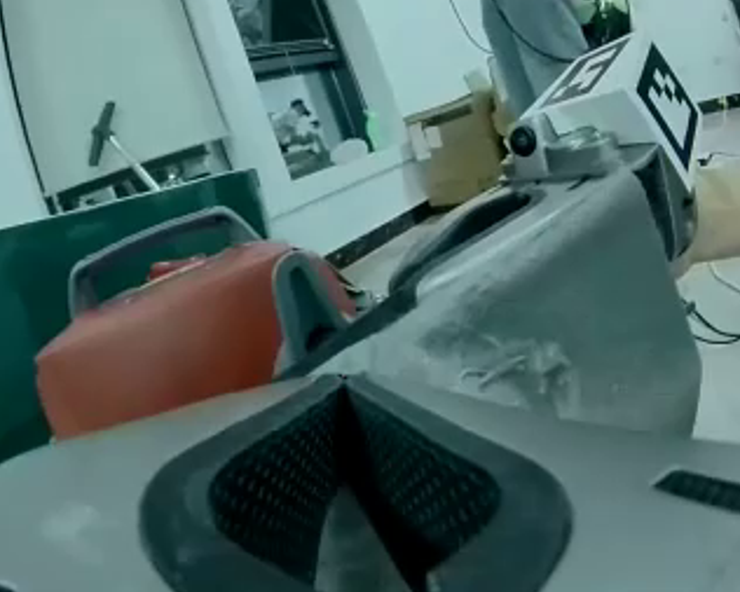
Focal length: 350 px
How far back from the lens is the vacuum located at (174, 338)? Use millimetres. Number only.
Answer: 147
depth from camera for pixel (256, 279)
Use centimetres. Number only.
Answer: 16.4
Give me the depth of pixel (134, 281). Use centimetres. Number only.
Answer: 54.5
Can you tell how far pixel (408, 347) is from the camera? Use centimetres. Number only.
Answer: 13.0
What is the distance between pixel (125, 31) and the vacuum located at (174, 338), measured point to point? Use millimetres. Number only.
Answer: 1636
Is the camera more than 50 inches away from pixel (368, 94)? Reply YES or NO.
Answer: YES
